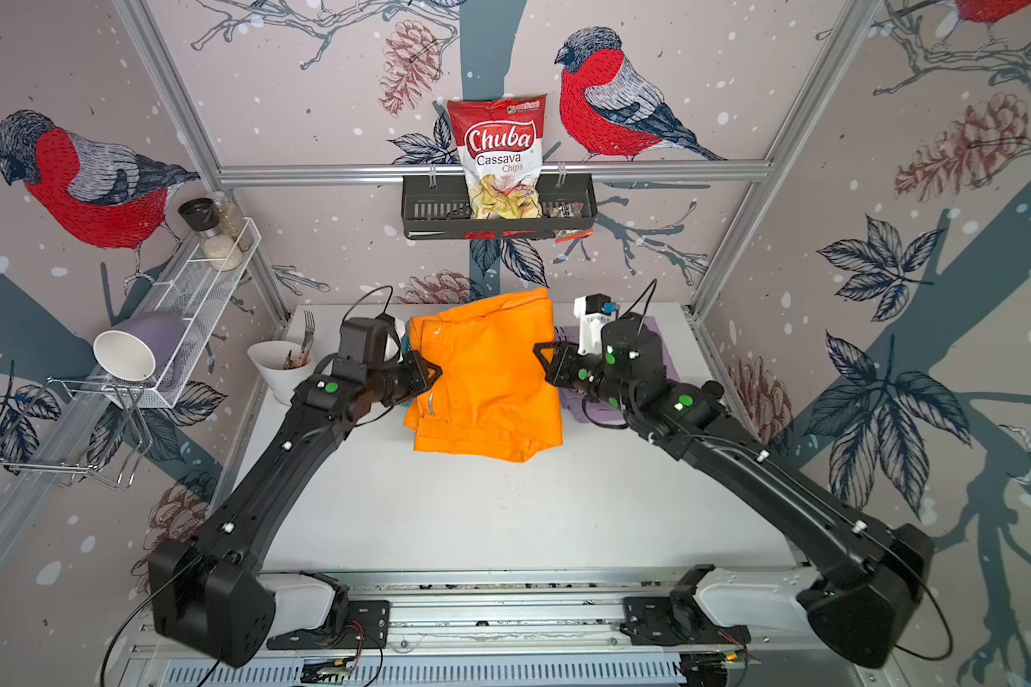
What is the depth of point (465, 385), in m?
0.775
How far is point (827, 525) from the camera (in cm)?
42.1
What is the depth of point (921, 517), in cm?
66.7
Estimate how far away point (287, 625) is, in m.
0.544
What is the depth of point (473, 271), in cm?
120.7
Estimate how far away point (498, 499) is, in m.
0.898
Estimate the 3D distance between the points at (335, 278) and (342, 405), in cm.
76.0
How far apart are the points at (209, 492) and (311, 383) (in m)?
0.593
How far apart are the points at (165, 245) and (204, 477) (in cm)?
48.3
